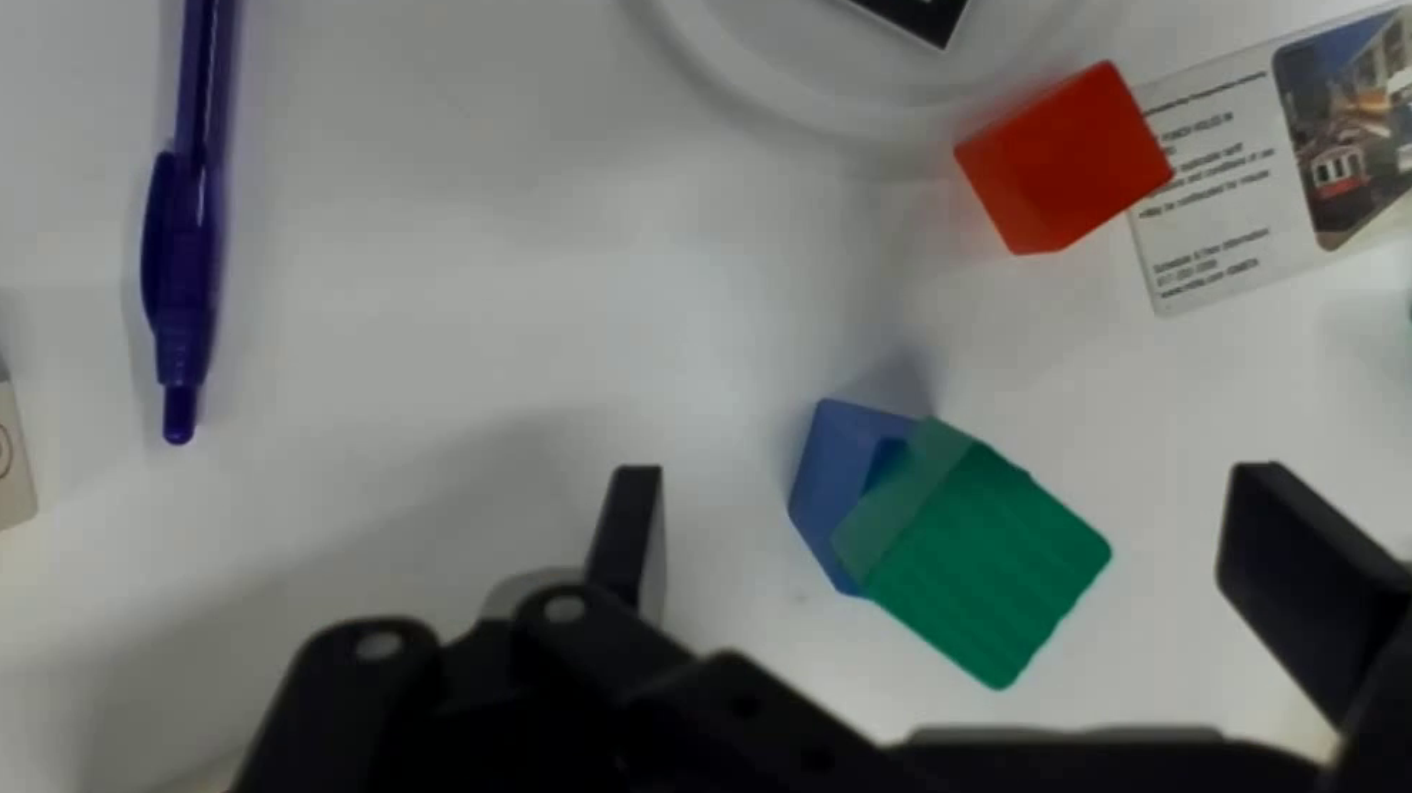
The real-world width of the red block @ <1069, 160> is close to 3.7 centimetres.
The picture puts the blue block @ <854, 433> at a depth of 20.5 centimetres.
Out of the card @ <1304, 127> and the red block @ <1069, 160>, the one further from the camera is the card.
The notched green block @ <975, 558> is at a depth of 15.6 centimetres.
